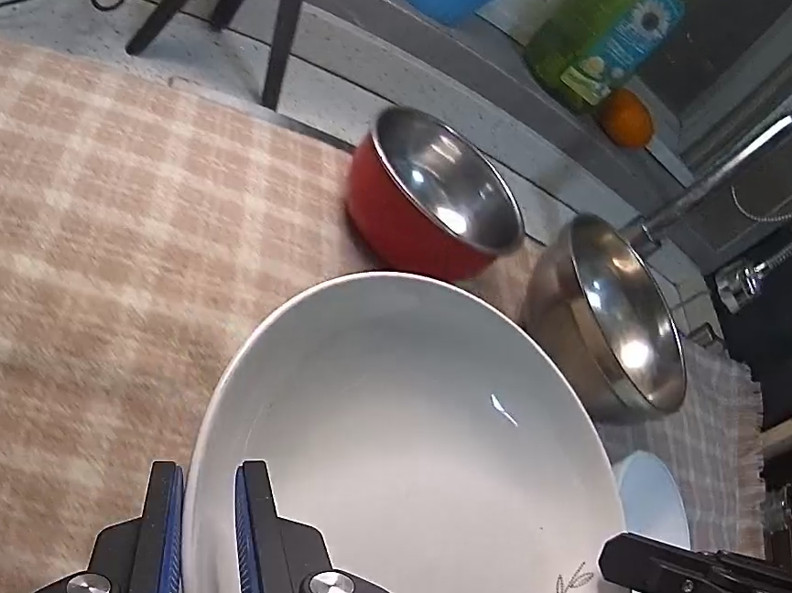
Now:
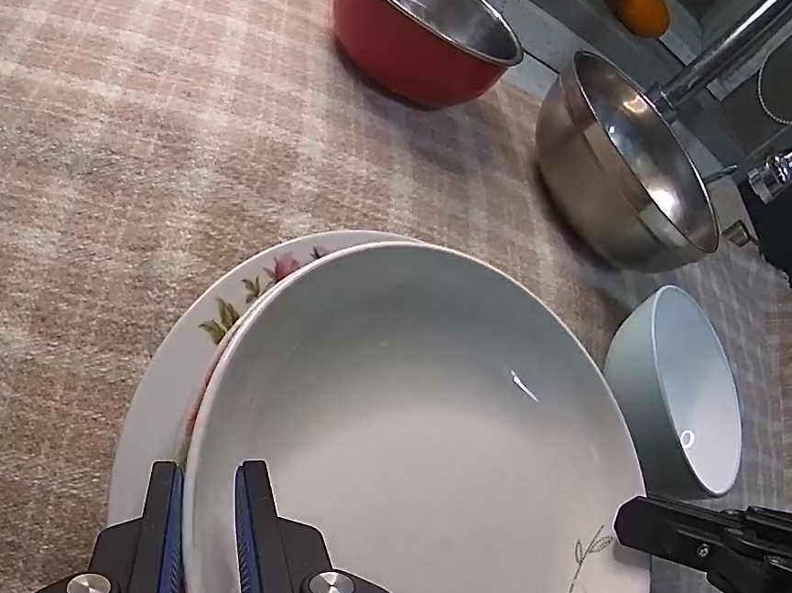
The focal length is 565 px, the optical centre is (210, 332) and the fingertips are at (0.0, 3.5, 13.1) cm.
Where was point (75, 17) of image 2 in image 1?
[99, 201]
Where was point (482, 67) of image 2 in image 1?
[483, 258]
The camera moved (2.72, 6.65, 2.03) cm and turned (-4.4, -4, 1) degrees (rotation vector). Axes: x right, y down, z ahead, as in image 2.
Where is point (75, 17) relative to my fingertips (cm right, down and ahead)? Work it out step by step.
Same point in image 1: (99, 201)
Lens distortion: too large to triangulate
Depth ≈ 22.4 cm
Right of the camera ≈ -6.2 cm
Down from the camera ≈ -14.4 cm
Offset = (right, down, depth) - fingertips = (-6.2, -14.4, 22.4) - (0.0, 3.5, 13.1) = (-6.2, -17.9, 9.3) cm
Between the fingers? no
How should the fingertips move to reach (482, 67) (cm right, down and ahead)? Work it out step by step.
Same point in image 1: (483, 258)
Lens distortion: too large to triangulate
Depth ≈ 22.3 cm
Right of the camera ≈ 12.9 cm
Down from the camera ≈ -12.5 cm
Offset = (right, down, depth) - fingertips = (12.9, -12.5, 22.3) - (0.0, 3.5, 13.1) = (12.9, -16.0, 9.2) cm
Between the fingers? no
